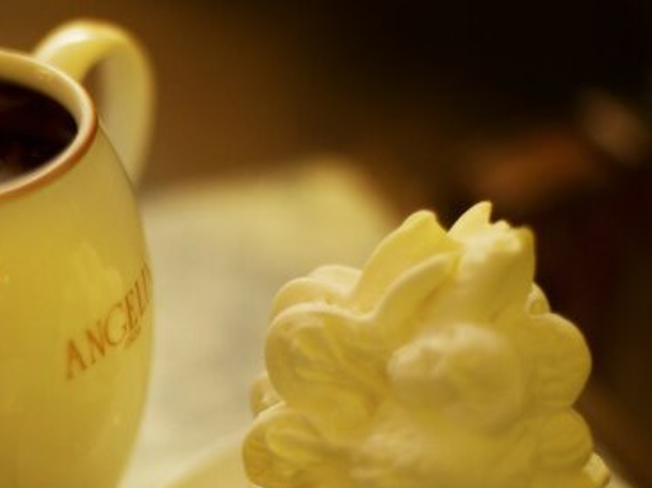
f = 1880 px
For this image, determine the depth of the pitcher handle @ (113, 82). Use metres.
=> Approximately 0.457 metres.
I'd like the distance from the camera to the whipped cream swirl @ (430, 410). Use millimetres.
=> Around 371 millimetres.
